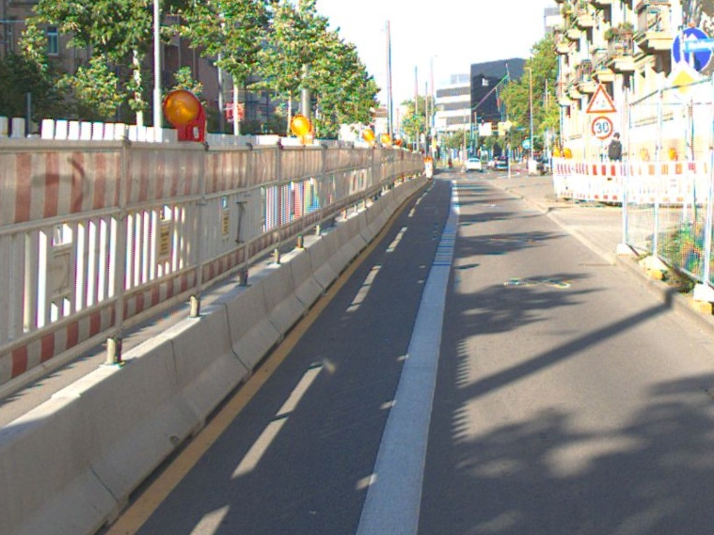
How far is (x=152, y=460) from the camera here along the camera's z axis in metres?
7.36

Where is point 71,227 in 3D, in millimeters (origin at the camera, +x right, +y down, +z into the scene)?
(-1198, -168, 6543)

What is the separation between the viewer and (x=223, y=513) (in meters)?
6.84

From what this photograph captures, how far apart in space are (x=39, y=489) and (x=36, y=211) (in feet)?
3.26

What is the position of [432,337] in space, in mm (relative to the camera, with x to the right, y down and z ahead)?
(634, 560, 12836)

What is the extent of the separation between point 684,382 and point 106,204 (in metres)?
4.93

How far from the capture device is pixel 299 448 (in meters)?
8.17

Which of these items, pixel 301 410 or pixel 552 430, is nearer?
pixel 552 430

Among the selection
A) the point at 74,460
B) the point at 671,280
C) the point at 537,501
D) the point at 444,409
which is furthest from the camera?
the point at 671,280

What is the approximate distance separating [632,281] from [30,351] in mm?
13016

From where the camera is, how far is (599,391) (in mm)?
10089

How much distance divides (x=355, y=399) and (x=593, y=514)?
127 inches

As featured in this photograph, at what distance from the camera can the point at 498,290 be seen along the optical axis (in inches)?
676

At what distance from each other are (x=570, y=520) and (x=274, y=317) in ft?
21.0

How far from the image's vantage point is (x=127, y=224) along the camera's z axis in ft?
24.6

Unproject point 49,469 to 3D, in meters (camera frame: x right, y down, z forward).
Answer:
(-1.16, 0.72, 5.93)

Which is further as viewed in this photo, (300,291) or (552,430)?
(300,291)

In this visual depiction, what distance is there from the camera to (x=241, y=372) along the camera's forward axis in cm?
1016

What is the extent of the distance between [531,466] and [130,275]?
218 cm

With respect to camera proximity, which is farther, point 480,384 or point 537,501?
point 480,384

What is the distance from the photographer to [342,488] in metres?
7.16

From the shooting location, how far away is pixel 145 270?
8001mm

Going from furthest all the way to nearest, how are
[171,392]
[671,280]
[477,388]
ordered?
1. [671,280]
2. [477,388]
3. [171,392]
